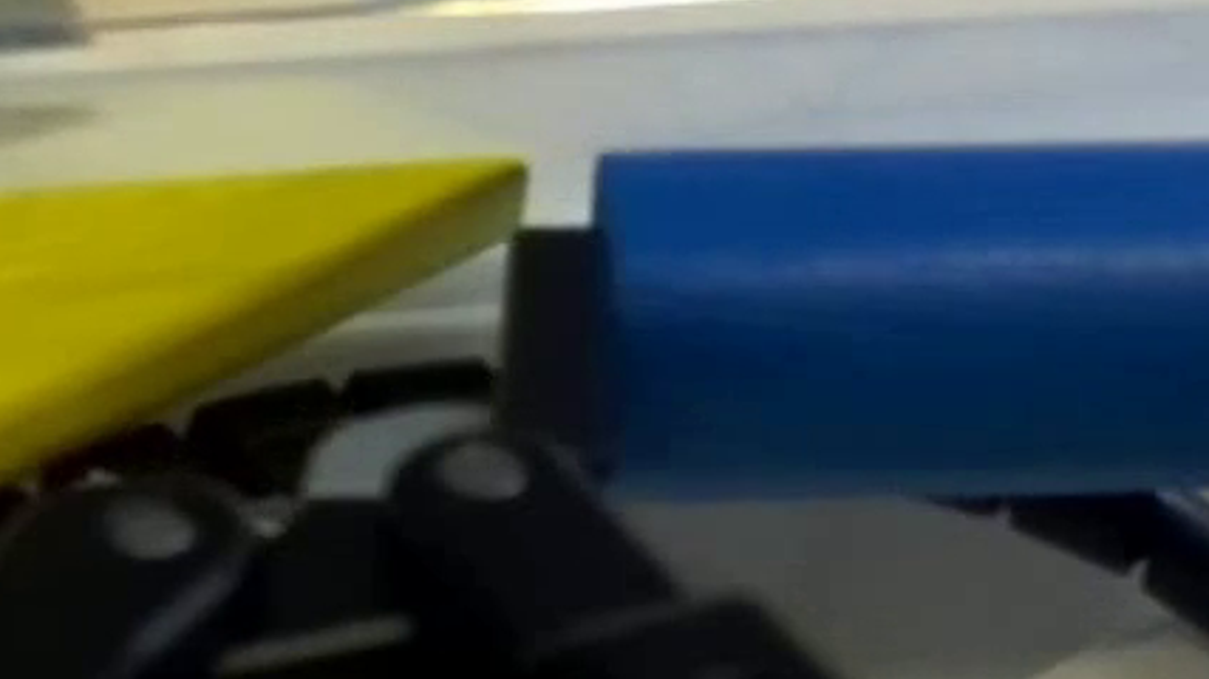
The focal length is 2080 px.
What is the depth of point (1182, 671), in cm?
20.3
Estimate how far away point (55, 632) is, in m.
0.11
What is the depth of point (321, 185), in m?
0.17
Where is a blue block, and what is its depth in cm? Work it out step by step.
Position in the image: (1015, 318)
Opposite edges: (980, 147), (984, 492)
Size in pixels = sqrt((984 - 980)^2 + (492 - 147)^2) = 345 px
True size ≈ 2.7 cm
Distance = focal length * true size / size in pixels = 2080 * 2.7 / 345 = 16.3 cm
